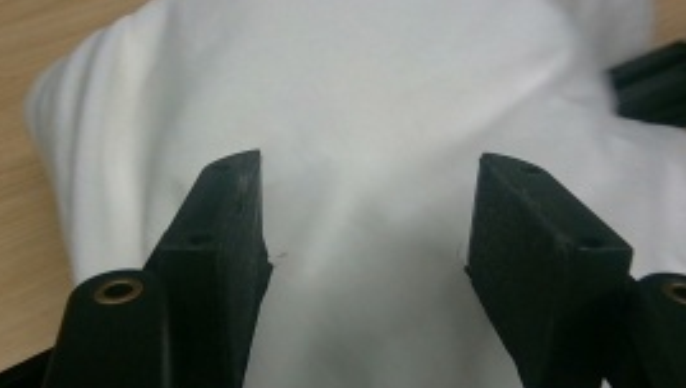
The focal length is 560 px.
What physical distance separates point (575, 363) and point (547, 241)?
17mm

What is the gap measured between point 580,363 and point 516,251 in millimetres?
19

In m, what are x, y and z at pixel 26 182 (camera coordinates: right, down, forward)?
(-0.133, -0.005, 0.226)

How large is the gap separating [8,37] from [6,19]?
0.059ft

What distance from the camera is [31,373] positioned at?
0.221 ft

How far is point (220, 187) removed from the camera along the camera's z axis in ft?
0.304

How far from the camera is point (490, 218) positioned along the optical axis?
9.9 centimetres

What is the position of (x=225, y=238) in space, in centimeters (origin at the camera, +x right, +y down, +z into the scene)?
(-1.7, 0.6, 7.7)

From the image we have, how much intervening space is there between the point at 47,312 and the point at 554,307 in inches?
7.00

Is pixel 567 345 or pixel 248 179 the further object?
pixel 248 179

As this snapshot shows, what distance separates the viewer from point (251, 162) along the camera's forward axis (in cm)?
10.9

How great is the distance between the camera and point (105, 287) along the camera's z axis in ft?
0.234

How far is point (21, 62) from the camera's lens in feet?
0.901

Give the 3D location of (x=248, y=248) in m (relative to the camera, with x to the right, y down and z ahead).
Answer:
(-0.016, 0.009, 0.094)

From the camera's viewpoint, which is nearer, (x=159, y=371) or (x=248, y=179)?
(x=159, y=371)

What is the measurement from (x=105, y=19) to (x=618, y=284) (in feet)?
0.992

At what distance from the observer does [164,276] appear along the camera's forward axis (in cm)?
7.4

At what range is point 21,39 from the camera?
286mm

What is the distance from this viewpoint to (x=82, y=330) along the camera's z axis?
63 millimetres

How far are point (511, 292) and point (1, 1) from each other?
33.9 cm
